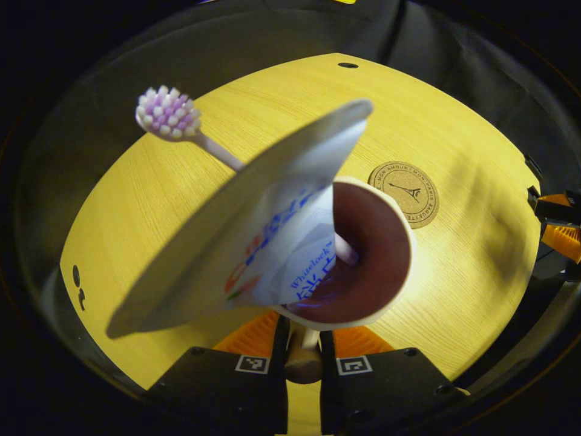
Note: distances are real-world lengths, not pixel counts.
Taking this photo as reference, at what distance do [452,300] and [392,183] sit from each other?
0.550ft

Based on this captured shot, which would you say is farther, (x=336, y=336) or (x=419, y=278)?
(x=419, y=278)

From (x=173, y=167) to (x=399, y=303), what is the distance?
12.81 inches

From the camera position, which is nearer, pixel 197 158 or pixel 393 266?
pixel 393 266

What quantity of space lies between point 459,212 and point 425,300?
131mm

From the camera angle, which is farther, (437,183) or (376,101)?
(376,101)

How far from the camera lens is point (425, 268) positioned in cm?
15.5

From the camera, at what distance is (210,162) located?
0.220 meters

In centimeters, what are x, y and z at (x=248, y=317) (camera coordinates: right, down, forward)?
(-4.1, 10.2, 15.4)

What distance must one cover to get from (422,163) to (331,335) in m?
0.244

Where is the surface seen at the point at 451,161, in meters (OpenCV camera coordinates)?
(0.233, -0.098, 0.199)

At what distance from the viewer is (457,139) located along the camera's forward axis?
21.5cm

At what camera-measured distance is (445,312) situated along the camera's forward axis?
132 mm

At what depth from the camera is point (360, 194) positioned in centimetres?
8.9

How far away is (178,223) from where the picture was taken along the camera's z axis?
0.193 metres

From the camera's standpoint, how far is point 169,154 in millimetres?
236

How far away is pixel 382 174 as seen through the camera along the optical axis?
197 millimetres

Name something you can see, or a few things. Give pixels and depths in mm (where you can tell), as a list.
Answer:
- coaster [404, 194]: 186 mm
- cup [370, 254]
